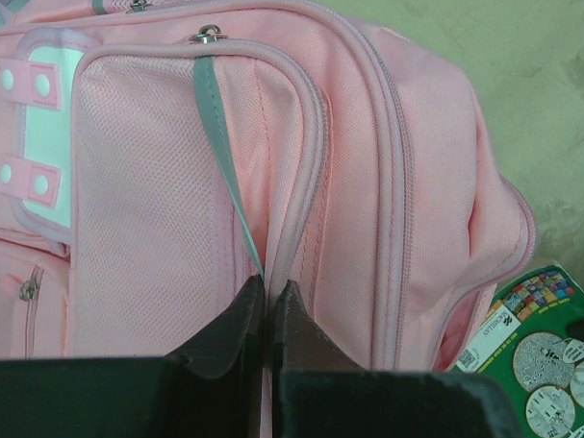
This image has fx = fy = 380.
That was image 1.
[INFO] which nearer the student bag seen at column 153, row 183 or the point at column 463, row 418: The point at column 463, row 418
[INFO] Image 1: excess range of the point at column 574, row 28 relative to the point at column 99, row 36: 18.9 centimeters
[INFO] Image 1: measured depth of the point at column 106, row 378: 3.2 centimeters
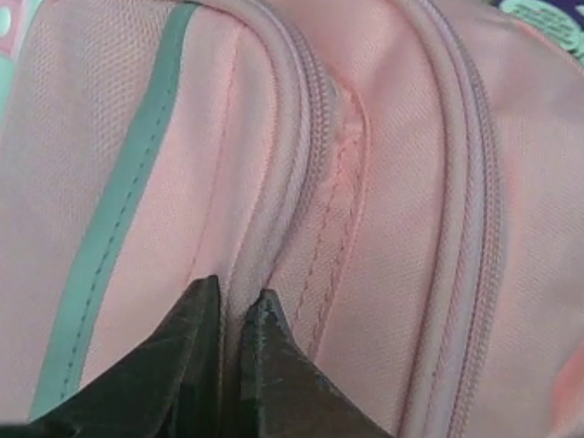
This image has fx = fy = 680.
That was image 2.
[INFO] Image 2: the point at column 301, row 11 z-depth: 15.9 centimeters
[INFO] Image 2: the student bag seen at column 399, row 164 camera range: 14.9 centimeters
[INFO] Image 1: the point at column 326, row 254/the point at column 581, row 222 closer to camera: The point at column 326, row 254
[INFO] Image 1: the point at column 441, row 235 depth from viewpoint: 14.5 centimeters
